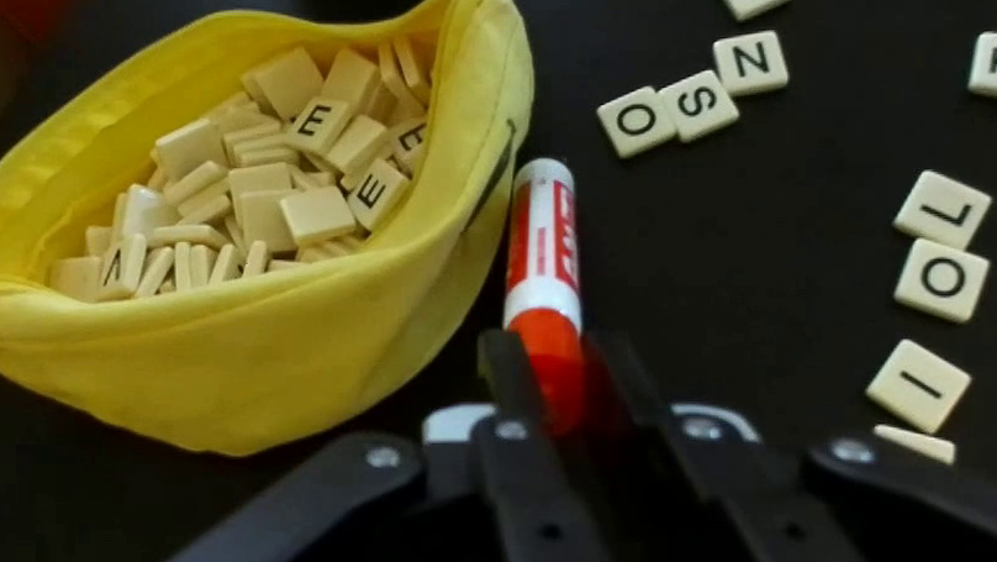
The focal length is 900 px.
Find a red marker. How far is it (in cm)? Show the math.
Location: (544, 253)
Edge pixels: (505, 300), (579, 294)
Span in pixels = sqrt((579 - 505)**2 + (300 - 294)**2) = 74 px
Real span ~ 1.6 cm
Distance from the camera = focal length * real span / span in pixels = 900 * 1.6 / 74 = 19.5 cm
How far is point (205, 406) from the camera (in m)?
0.25
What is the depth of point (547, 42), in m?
0.31
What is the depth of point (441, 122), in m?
0.25
